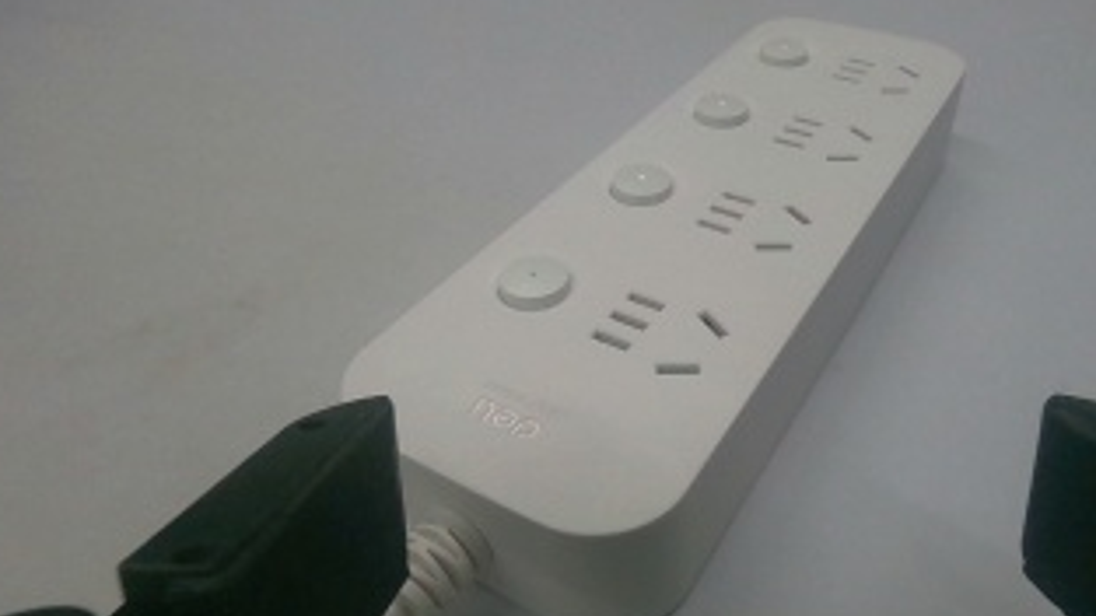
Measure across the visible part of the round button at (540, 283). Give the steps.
True span ~ 1.4 cm
Opposite edges: (498, 283), (569, 283)
Span in pixels = 569 - 498 = 71 px
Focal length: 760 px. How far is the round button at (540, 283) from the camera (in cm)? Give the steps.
Distance = focal length * true span / span in pixels = 760 * 1.4 / 71 = 15.0 cm
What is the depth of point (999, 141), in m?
0.257
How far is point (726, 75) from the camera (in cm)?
21.8
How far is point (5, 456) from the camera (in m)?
0.163
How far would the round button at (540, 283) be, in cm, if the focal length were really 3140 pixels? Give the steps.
Distance = focal length * true span / span in pixels = 3140 * 1.4 / 71 = 61.9 cm
